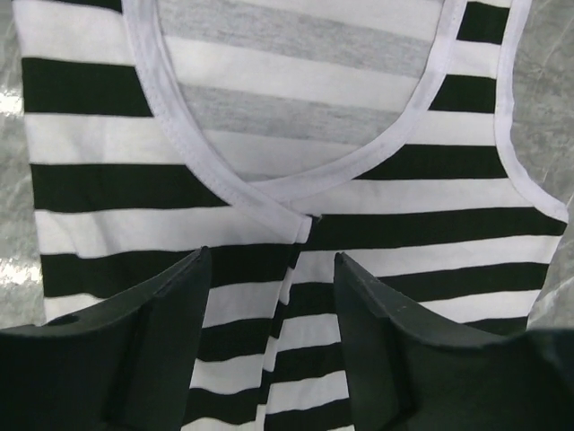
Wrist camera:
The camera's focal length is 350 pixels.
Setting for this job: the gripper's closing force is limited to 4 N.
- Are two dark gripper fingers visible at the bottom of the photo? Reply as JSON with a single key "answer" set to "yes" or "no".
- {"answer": "yes"}
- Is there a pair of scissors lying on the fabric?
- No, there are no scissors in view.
- From the viewpoint of this shot, is the white-trimmed neckline @ (224, 185) under 400mm away?
- yes
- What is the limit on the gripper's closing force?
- 4 N
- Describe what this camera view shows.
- A striped garment with white edging lies on a grey, marbled surface. Its front has dark and white stripes, while paler grey and white stripes show inside the neck opening. Two dark gripper fingers reach in from the bottom of the view.
